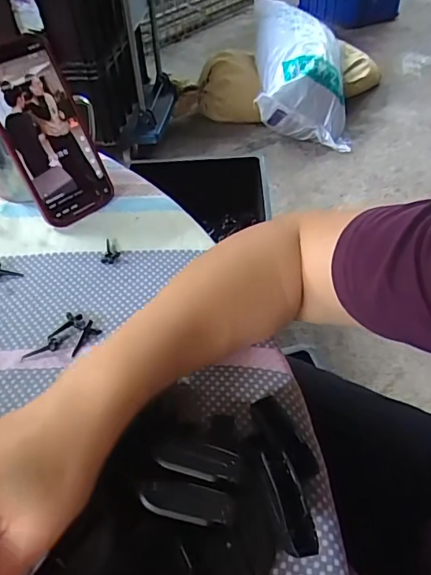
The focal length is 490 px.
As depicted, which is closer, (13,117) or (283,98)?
(13,117)

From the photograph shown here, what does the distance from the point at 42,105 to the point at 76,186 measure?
77 mm

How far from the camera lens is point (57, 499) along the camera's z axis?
0.20 meters

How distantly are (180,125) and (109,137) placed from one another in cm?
49.2

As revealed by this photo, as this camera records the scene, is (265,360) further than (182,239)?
No

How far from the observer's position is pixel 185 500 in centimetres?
25.4

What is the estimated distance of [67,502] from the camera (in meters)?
0.21

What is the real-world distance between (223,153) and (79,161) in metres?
1.81

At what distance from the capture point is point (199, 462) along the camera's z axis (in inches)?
10.45

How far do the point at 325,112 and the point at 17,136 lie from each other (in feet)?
6.04

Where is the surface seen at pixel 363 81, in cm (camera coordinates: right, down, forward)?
(73.3, -101.9, 241.4)

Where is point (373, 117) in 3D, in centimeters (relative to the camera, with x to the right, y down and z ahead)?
(76.3, -81.7, 235.3)

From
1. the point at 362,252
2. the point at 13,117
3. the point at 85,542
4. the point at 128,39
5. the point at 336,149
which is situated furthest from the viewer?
the point at 336,149

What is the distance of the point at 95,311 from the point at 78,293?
28mm

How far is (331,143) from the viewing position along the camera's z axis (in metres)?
2.16

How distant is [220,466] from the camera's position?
0.26m

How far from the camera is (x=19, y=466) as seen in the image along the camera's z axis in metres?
0.20

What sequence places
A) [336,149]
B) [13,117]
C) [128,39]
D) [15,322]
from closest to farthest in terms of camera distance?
[15,322], [13,117], [128,39], [336,149]

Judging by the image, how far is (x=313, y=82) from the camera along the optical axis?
1.95 meters

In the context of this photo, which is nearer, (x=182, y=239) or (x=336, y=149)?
(x=182, y=239)

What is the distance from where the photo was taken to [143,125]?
6.665 ft

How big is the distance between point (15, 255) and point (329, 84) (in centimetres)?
189.4

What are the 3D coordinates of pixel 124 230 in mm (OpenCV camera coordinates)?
(-87, -54, 459)
